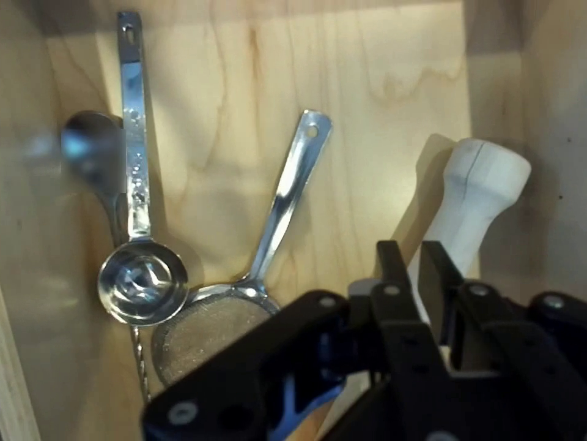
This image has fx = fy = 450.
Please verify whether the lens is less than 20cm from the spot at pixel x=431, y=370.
Yes.
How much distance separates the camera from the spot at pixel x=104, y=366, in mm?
227mm.
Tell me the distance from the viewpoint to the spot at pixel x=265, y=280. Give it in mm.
256mm.
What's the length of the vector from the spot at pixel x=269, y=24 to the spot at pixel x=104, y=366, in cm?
19.0cm.
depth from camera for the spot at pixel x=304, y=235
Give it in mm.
255mm.
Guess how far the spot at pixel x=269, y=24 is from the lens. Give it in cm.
23.3cm.
